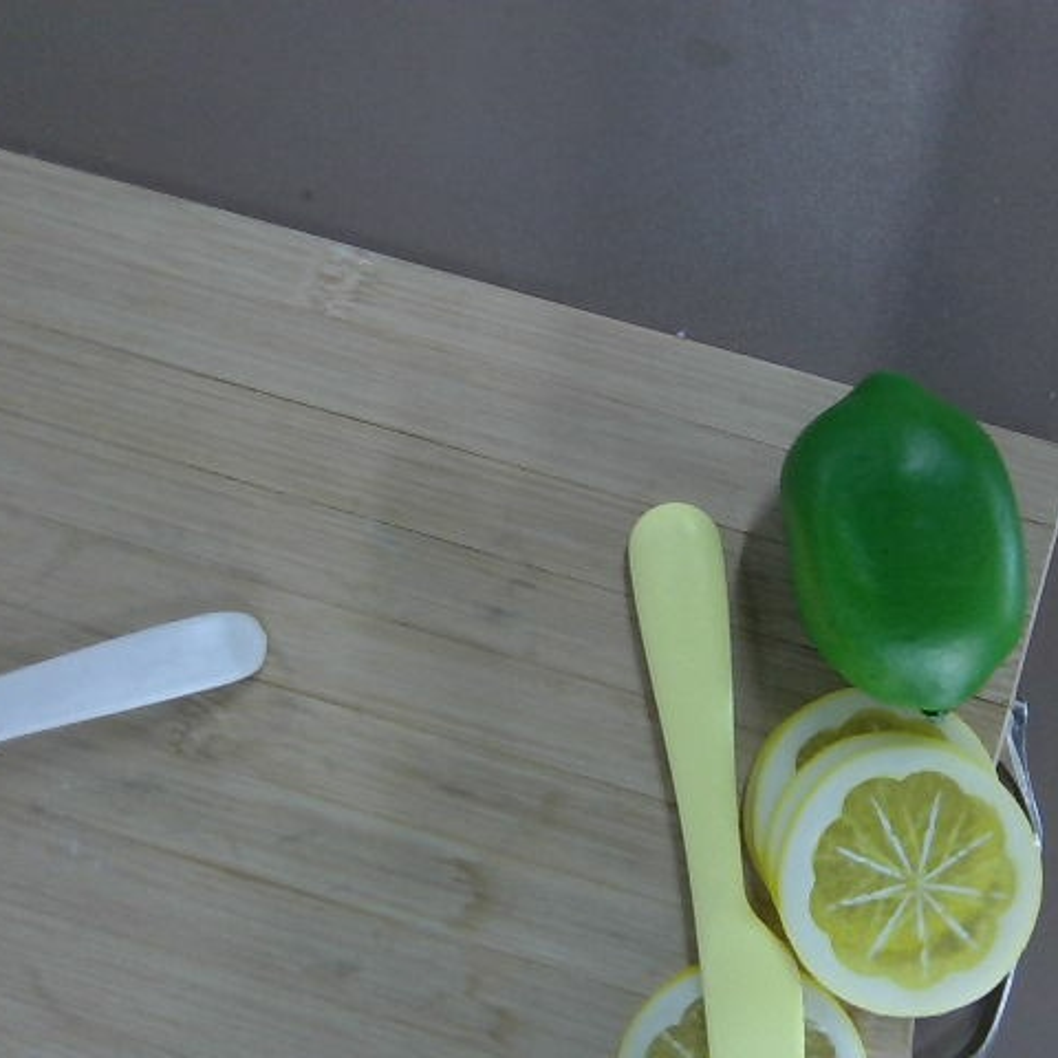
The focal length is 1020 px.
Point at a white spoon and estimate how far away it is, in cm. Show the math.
Position in the image: (91, 684)
Edge pixels: (86, 647), (105, 715)
Apparent size = sqrt((105 - 86)^2 + (715 - 647)^2) = 71 px
True size ≈ 1.6 cm
Depth = focal length * true size / apparent size = 1020 * 1.6 / 71 = 23.0 cm
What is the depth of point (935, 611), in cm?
20.1
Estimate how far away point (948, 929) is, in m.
0.226
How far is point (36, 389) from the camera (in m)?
0.256
